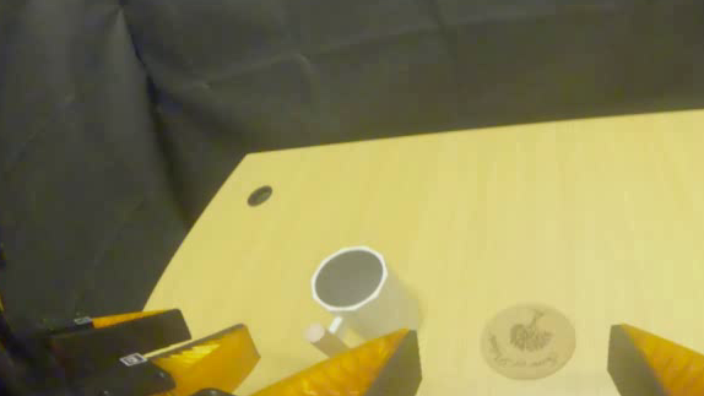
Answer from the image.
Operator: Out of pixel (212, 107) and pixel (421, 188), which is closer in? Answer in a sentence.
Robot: Depth-wise, of pixel (212, 107) and pixel (421, 188), the nearer is pixel (421, 188).
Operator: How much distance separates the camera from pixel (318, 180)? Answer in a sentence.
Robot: The z-distance from the camera to pixel (318, 180) is 0.722 metres.
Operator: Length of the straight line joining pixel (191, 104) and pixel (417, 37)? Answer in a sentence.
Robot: The direct distance between pixel (191, 104) and pixel (417, 37) works out to 0.661 metres.
